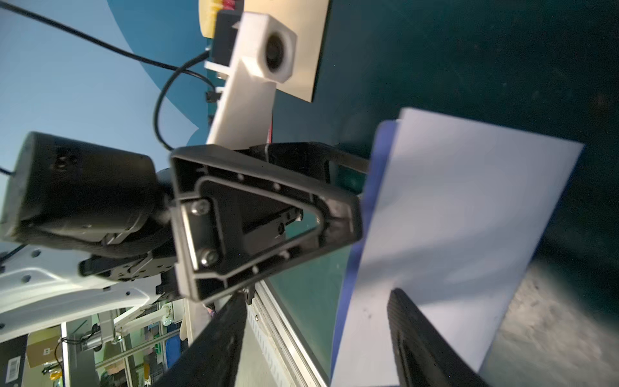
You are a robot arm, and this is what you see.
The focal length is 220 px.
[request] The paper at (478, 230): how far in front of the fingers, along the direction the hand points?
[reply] 14 mm
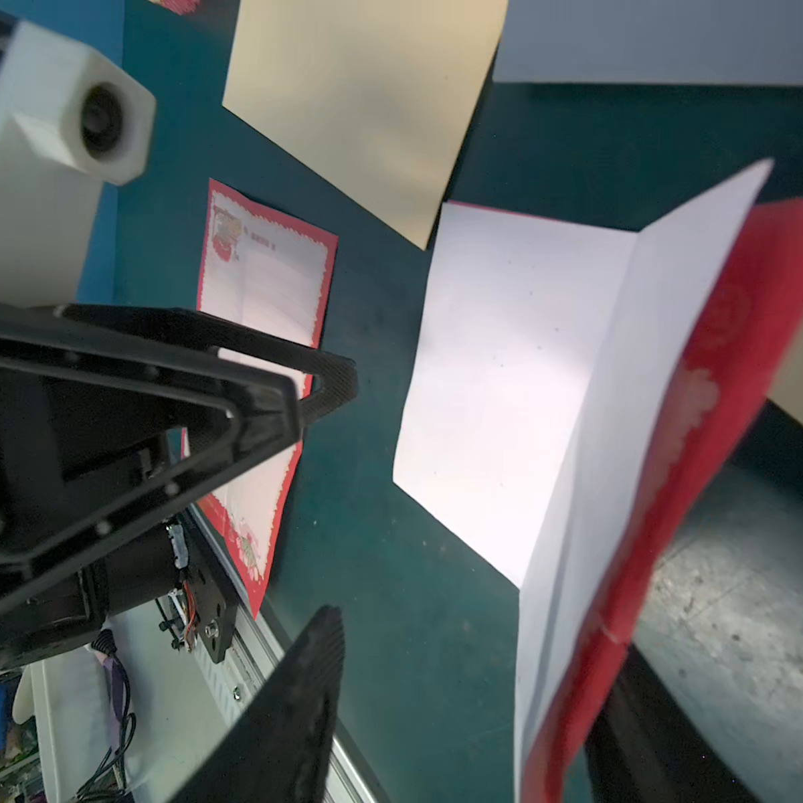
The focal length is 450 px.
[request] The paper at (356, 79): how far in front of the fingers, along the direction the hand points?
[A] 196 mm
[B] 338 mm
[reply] A
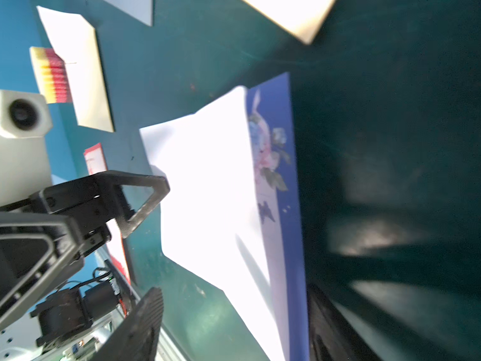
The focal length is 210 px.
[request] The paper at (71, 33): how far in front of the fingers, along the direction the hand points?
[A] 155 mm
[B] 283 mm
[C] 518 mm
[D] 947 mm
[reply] B
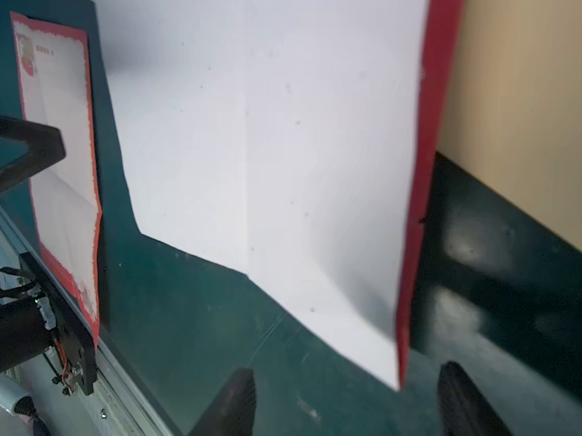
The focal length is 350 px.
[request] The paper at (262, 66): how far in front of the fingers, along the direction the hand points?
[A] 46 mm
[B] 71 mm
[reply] B
